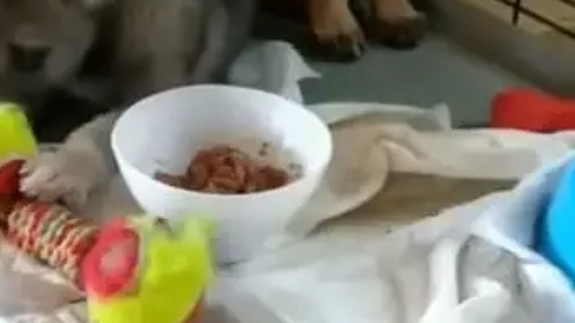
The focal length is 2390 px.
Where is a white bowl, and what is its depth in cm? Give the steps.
Position in the image: (214, 126)
Edge pixels: (113, 139), (321, 176)
Span in pixels = √((321 − 113)² + (176 − 139)²) = 211 px
True span ≈ 12.5 cm
Distance = focal length × true span ÷ span in pixels = 2390 × 12.5 ÷ 211 = 141.6 cm
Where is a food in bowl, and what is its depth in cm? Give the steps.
Position in the image: (230, 172)
Edge pixels: (157, 175), (297, 170)
Span in pixels = √((297 − 157)² + (175 − 170)²) = 140 px
True span ≈ 8.1 cm
Distance = focal length × true span ÷ span in pixels = 2390 × 8.1 ÷ 140 = 138.3 cm
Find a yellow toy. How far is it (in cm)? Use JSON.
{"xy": [83, 252], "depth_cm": 131.5}
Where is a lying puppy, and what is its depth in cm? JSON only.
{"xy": [90, 13], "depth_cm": 148.0}
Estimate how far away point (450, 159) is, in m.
1.43
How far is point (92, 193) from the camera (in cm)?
139.9
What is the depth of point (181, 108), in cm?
142.4
